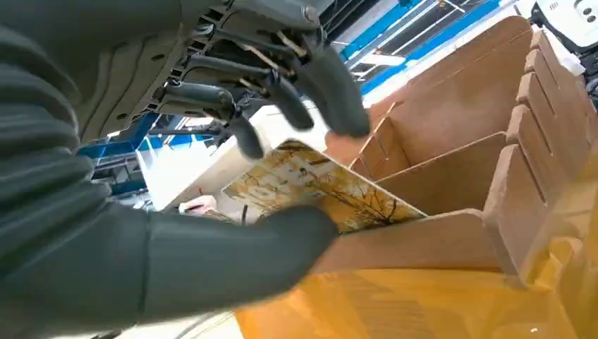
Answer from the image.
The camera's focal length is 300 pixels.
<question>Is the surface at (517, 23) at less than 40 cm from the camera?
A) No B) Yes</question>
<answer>B)</answer>
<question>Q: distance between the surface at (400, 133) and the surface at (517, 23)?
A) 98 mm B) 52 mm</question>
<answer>A)</answer>
